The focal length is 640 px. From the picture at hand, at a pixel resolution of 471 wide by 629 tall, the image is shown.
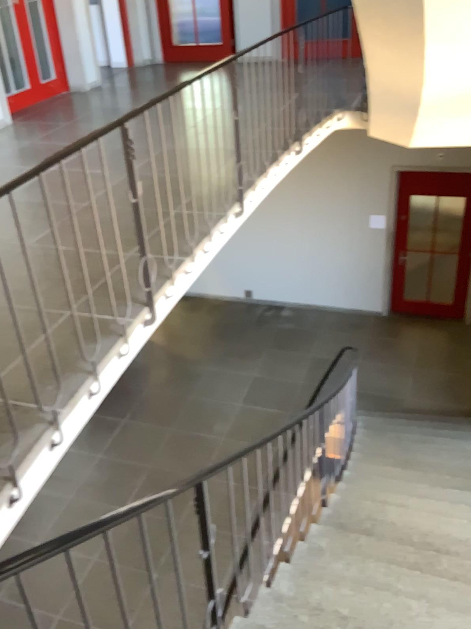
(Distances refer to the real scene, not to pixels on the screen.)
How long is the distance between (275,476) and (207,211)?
66.6 inches

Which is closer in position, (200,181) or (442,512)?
(200,181)

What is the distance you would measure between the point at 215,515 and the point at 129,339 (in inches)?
35.8

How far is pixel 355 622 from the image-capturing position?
2.92 metres

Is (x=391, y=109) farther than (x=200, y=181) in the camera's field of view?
Yes

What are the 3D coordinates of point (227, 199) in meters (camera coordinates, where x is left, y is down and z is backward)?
(0.05, -0.74, -4.09)

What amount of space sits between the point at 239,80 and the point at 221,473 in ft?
8.43

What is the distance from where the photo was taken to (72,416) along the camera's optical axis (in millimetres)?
2486

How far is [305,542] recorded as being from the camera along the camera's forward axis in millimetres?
3743

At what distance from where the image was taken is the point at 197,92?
11.3 ft

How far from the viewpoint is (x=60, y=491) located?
7.80 feet

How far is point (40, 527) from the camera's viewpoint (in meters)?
2.24

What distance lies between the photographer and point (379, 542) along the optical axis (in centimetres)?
388

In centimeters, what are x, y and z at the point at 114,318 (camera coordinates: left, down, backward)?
(59, 2, -311)

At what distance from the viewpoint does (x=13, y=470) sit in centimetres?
218

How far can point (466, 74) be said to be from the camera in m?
3.72

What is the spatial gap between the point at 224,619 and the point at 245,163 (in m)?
2.69

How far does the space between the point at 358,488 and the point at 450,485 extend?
0.80 metres

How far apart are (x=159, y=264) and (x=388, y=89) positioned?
78.6 inches

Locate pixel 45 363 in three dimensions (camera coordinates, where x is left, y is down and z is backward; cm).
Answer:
(81, 21, -275)
